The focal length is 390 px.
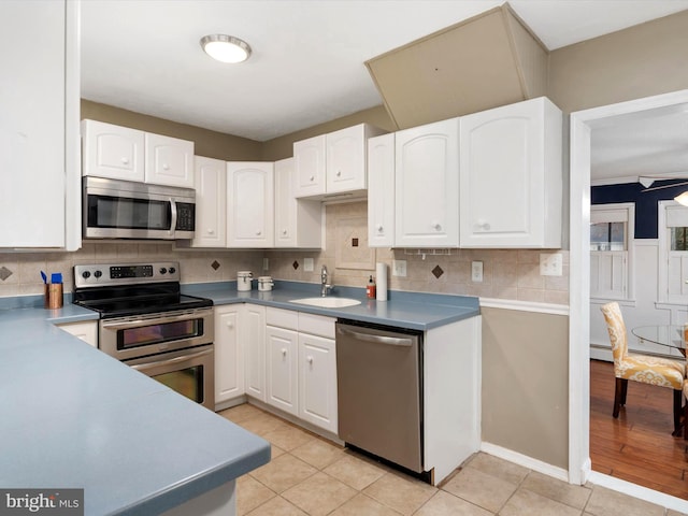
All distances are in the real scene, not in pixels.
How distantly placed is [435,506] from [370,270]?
1702 millimetres

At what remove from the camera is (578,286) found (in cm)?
221

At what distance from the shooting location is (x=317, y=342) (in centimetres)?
269

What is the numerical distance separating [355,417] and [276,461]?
566 mm

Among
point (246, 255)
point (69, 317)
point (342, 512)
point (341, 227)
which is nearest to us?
point (342, 512)

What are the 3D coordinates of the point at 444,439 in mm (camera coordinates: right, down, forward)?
(581, 1046, 2281)

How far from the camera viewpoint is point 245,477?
2.30m

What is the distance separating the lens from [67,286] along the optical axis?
2945 mm

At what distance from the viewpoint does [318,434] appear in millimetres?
2803

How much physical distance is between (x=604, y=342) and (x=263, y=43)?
5515 mm

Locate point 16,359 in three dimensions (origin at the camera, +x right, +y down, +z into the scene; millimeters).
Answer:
(-1136, 353, 1371)

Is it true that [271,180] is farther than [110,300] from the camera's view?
Yes

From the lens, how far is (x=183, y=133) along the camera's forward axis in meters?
3.58

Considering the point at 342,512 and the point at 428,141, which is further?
the point at 428,141

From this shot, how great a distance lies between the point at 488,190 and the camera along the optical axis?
7.18 feet

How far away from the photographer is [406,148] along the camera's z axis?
8.28 feet

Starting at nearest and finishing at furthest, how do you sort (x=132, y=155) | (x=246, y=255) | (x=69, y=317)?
1. (x=69, y=317)
2. (x=132, y=155)
3. (x=246, y=255)

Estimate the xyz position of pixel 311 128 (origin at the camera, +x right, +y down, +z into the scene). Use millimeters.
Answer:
(-305, -1206, 3678)

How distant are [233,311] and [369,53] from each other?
2.16 m

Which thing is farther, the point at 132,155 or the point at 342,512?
the point at 132,155

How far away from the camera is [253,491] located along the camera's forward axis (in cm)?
217

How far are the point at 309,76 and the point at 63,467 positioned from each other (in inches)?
99.0

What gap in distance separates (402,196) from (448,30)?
0.94m
